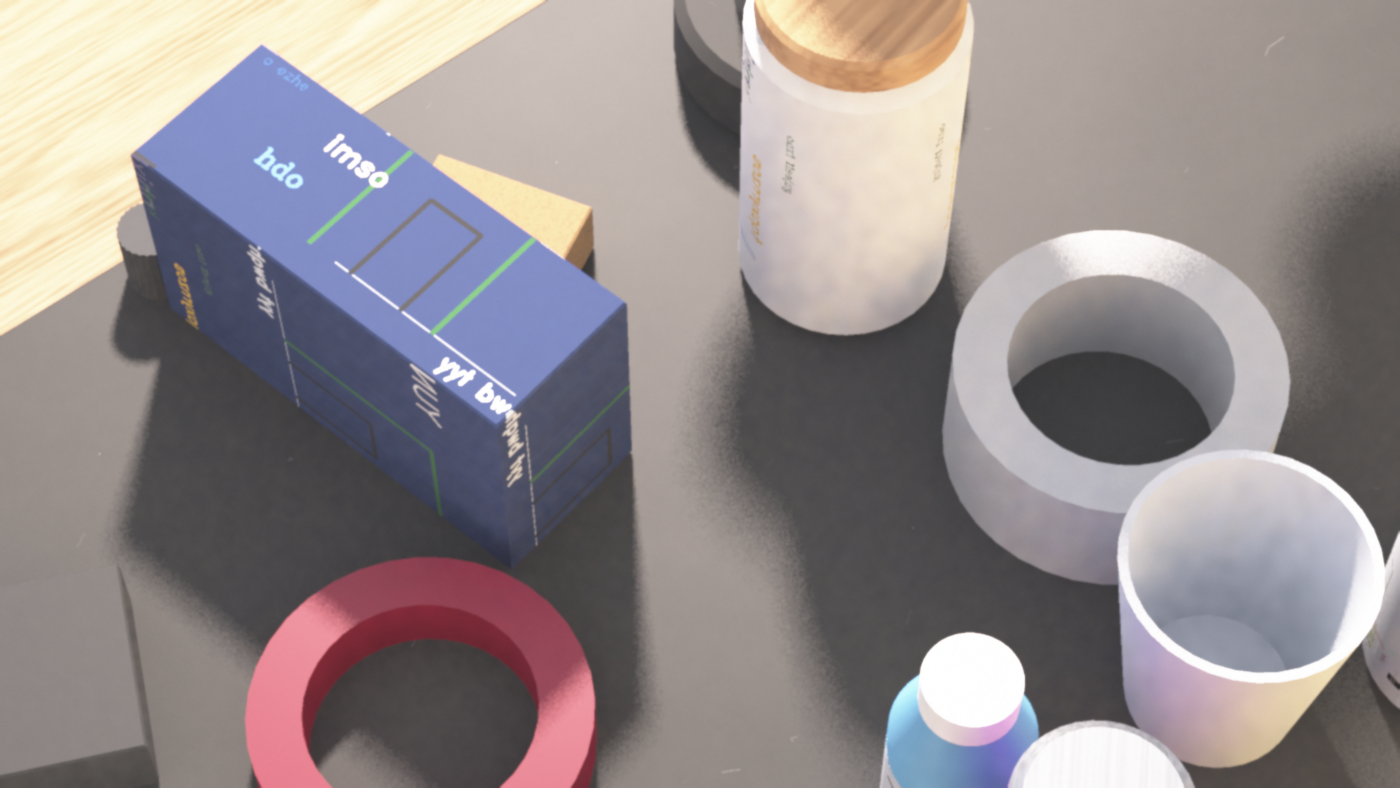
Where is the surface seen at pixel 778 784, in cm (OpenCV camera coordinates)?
(2.5, 12.7, 96.9)

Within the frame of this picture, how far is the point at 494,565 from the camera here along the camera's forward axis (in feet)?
3.32

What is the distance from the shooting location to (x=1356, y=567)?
0.93 metres

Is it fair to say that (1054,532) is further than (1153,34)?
No

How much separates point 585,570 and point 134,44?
989mm

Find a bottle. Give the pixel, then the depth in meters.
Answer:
[960, 719], 0.858 meters

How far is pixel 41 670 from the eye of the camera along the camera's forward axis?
0.96 meters

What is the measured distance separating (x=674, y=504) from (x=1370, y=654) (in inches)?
9.36

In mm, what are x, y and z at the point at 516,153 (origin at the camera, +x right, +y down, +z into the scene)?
(-68, -89, 1105)

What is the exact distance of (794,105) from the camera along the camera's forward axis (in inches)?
37.60

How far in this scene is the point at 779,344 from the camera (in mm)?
1060

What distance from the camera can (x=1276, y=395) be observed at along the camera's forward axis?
39.07 inches

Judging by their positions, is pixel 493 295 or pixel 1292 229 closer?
pixel 493 295

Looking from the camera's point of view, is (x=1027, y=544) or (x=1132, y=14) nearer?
(x=1027, y=544)

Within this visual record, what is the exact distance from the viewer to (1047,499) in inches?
38.38

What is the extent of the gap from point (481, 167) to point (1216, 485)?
31.0cm

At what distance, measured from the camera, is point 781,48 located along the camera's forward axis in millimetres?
943

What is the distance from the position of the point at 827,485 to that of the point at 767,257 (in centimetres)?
8.2
